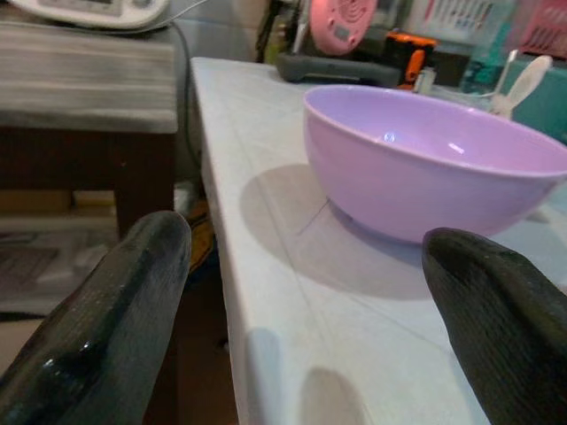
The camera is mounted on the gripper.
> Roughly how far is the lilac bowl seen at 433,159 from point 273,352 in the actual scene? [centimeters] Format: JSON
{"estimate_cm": 9.6}
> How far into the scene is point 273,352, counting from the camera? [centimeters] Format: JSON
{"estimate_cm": 13.3}
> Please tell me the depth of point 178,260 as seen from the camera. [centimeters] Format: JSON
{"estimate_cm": 8.9}
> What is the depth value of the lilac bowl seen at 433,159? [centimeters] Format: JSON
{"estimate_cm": 14.2}
